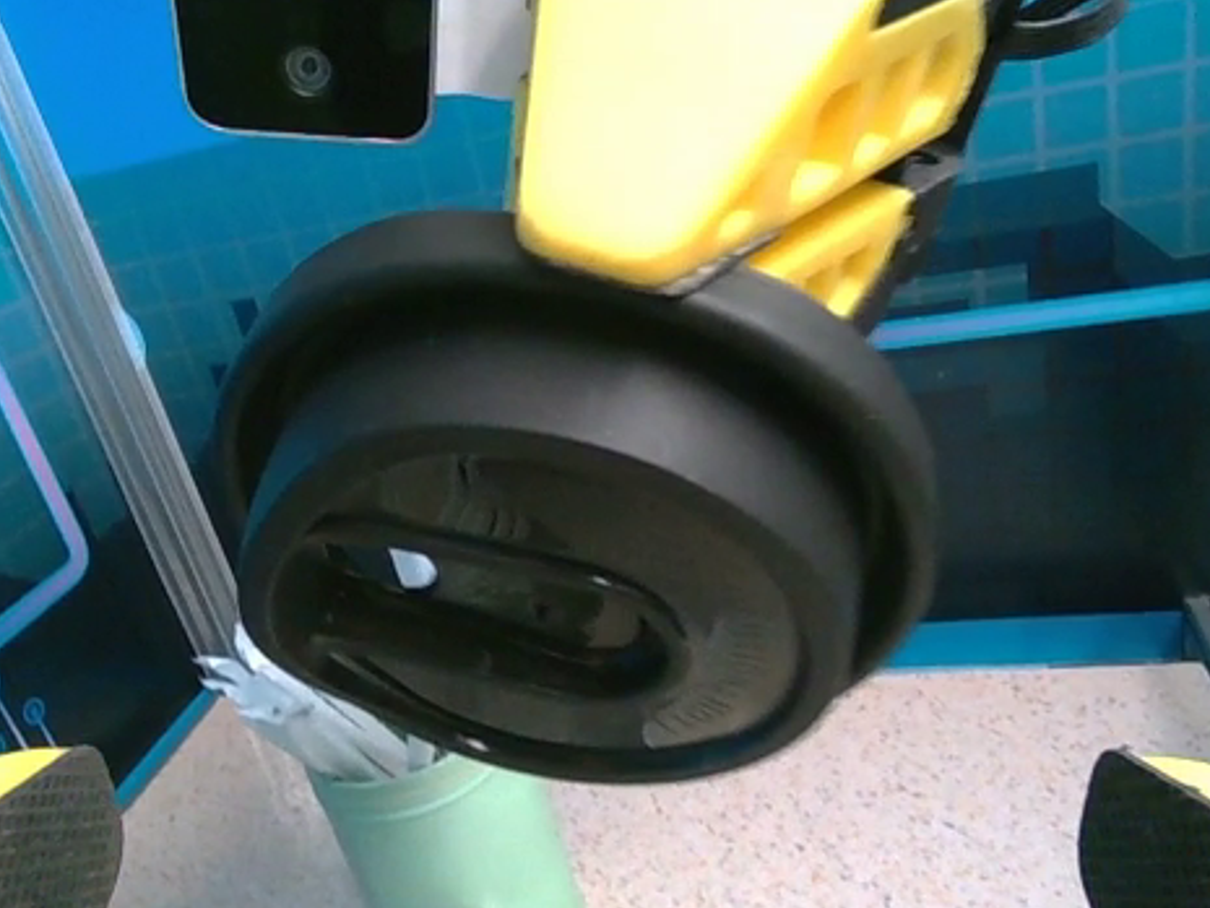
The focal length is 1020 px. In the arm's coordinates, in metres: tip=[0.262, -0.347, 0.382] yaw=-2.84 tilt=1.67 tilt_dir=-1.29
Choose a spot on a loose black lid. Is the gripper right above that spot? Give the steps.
Loose black lid: pixel (584, 545)
Spot straight below the gripper: below the picture
Gap right in the picture ~ 0.002 m
Gap up in the picture ~ 0.018 m
Picture right, in the arm's axes = (cos(yaw), sin(yaw)) = (cos(-2.84), sin(-2.84)) = (-0.955, -0.297)
Picture up, in the arm's axes = (-sin(yaw), cos(yaw)) = (0.297, -0.955)
Move = gap right * picture right + gap up * picture up = 0.002 * (-0.955, -0.297) + 0.018 * (0.297, -0.955) = (0.003, -0.018) m
Goal = tip + move = (0.262, -0.347) + (0.003, -0.018) = (0.265, -0.365) m
Distance to move = sqrt(0.003**2 + (-0.018)**2) = 0.018 m
Lined up (within 0.02 m)? 0.018 < 0.02, so yes
